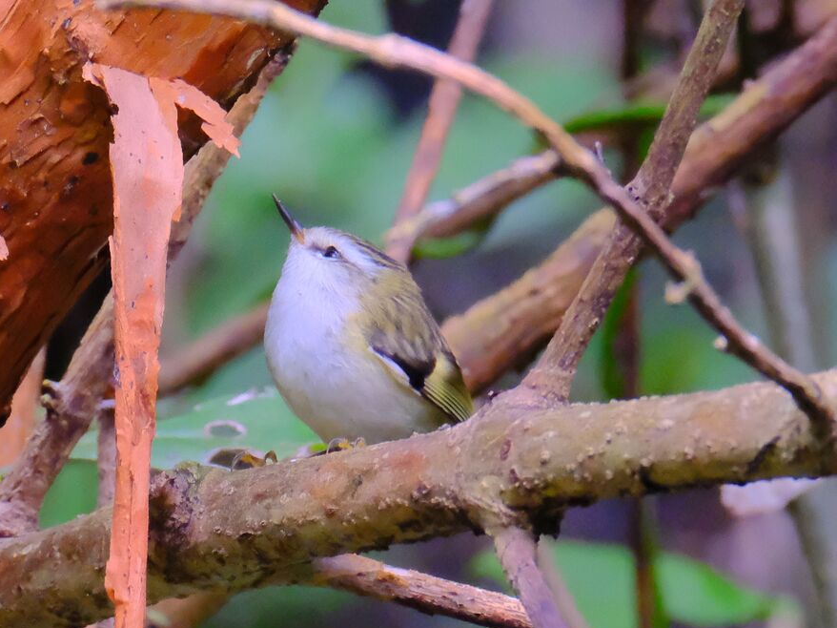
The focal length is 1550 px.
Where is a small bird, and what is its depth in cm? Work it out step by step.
Position in the image: (357, 341)
Edge pixels: (274, 198), (420, 431)
Apparent size = √((420 - 274)² + (431 - 198)²) = 275 px
Physical size ≈ 6.3 cm
Depth = focal length × physical size / apparent size = 1550 × 6.3 / 275 = 35.5 cm
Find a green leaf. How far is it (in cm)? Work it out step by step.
Position in the image: (619, 596)
Edge pixels: (472, 564), (794, 605)
Apparent size = √((794 - 472)² + (605 - 564)²) = 325 px
Physical size ≈ 10.0 cm
Depth = focal length × physical size / apparent size = 1550 × 10.0 / 325 = 47.7 cm
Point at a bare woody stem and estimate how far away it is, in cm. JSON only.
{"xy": [93, 361], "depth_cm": 34.4}
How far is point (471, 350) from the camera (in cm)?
44.1
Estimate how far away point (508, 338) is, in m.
0.439
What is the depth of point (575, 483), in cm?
22.6
